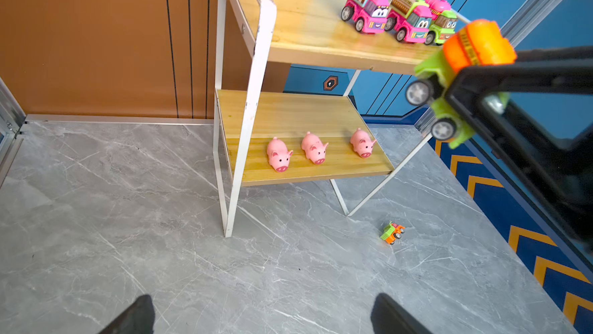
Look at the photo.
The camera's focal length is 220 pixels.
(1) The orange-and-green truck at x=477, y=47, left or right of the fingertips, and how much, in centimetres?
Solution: 9.7cm to the right
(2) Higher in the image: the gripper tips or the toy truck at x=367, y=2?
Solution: the toy truck at x=367, y=2
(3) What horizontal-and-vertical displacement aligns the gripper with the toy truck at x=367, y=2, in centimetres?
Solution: 10.7cm to the right; 13.4cm up
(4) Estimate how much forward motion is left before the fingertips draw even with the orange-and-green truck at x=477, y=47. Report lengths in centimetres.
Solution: 5.3cm
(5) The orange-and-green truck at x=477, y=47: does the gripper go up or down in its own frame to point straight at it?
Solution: up
